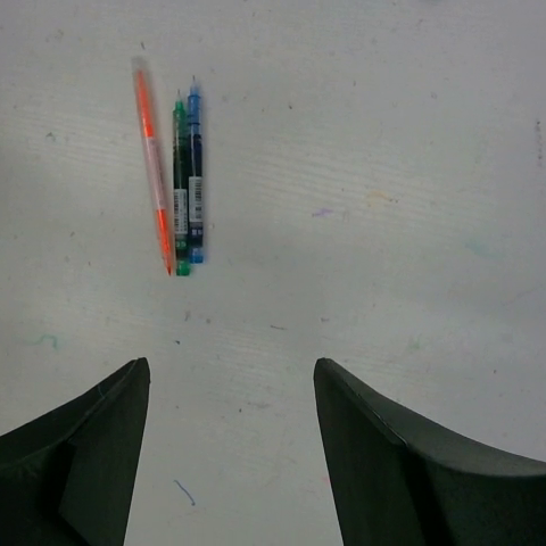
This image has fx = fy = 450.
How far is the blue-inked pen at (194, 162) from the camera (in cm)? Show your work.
True span ≈ 12.4 cm
Endpoints: (194, 76), (195, 263)
Span in pixels = sqrt((195 - 194)^2 + (263 - 76)^2) = 187 px
Depth = focal length * true span / span in pixels = 450 * 12.4 / 187 = 29.8 cm
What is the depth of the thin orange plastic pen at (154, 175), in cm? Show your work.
True span ≈ 14.6 cm
Endpoints: (138, 58), (169, 274)
Span in pixels = sqrt((169 - 138)^2 + (274 - 58)^2) = 218 px
Depth = focal length * true span / span in pixels = 450 * 14.6 / 218 = 30.1 cm
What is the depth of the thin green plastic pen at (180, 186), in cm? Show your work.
True span ≈ 11.9 cm
Endpoints: (180, 96), (181, 275)
Span in pixels = sqrt((181 - 180)^2 + (275 - 96)^2) = 179 px
Depth = focal length * true span / span in pixels = 450 * 11.9 / 179 = 29.9 cm
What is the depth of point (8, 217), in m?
0.323
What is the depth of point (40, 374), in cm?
33.6
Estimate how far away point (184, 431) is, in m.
0.328
